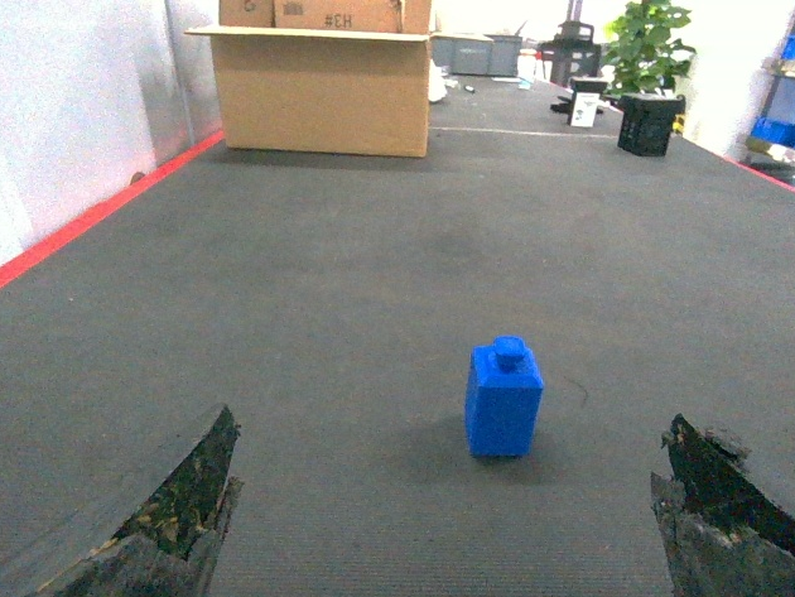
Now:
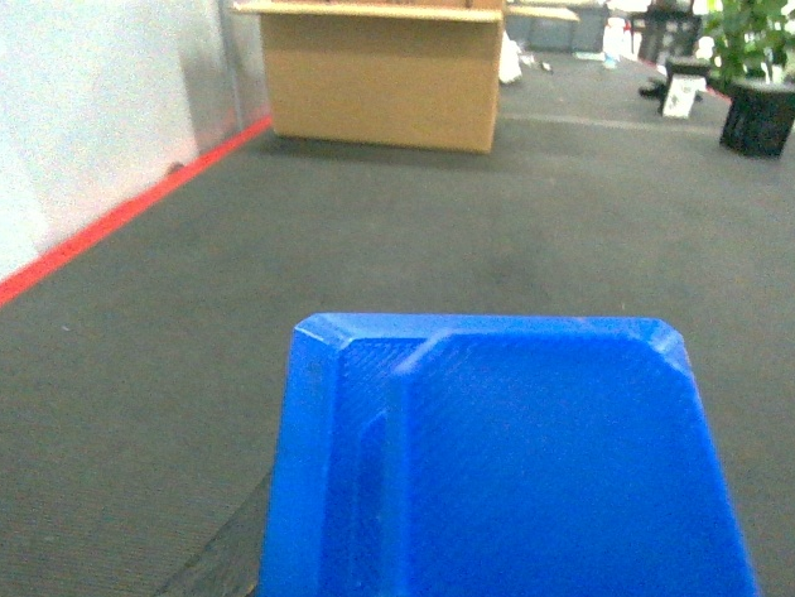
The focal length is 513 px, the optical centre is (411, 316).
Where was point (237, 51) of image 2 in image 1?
[187, 74]
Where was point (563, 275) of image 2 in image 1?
[495, 243]
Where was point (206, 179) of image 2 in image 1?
[170, 184]
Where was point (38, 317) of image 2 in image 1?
[42, 292]
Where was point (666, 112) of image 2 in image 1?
[574, 123]
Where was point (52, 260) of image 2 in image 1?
[38, 252]
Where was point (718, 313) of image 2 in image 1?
[617, 263]
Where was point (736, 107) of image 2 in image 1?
[627, 115]
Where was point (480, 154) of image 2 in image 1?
[417, 158]
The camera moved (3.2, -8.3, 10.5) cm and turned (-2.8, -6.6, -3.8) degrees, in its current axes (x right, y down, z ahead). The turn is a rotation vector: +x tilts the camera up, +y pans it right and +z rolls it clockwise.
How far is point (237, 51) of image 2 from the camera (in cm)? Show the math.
Same point in image 1: (187, 74)
Lens distortion: small
Without the rotation = (187, 74) rotated by (2.8, 6.6, 3.8) degrees = (266, 41)
Shift in x = 266 - 237 = 29 px
Pixels from centre = 266 - 411 = -145 px
Depth = (focal length × move right - pixels from centre × move ahead) / shift = (513 × 3.2 - (-145) × 10.5) / 29 = (1641.6 - (-1522.5)) / 29 = 3164.1 / 29 = 109.1 cm
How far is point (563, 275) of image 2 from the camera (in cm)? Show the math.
Same point in image 1: (495, 243)
Lens distortion: small
Without the rotation = (495, 243) rotated by (2.8, 6.6, 3.8) degrees = (564, 223)
Shift in y = 223 - 275 = -52 px
Pixels from centre = 223 - 316 = -93 px
Depth = (focal length × move down - pixels from centre × move ahead) / shift = (513 × (-8.3) - (-93) × 10.5) / (-52) = (-4257.9 - (-976.5)) / (-52) = -3281.4 / (-52) = 63.1 cm
